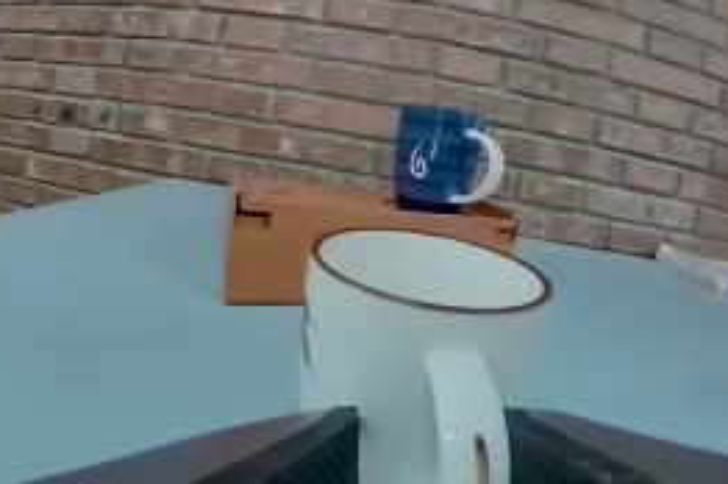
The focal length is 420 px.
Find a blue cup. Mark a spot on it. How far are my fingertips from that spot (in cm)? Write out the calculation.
Where the fingertips would meet: pixel (445, 408), depth ≈ 11.0 cm
Blue cup: pixel (440, 157), depth ≈ 33.4 cm
Ahead = object depth - fingertip depth = 33.4 - 11.0 = 22.4 cm
Right of the fingertips ≈ 1.1 cm
Down from the fingertips ≈ -10.0 cm
Straight-line distance = √(ahead² + right² + down²) = √(22.4² + 1.1² + (-10.0)²) = 24.6 cm
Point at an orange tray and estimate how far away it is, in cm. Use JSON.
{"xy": [268, 257], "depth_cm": 27.6}
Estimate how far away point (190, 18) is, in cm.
63.7
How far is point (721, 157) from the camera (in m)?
0.683
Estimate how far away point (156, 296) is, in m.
0.262
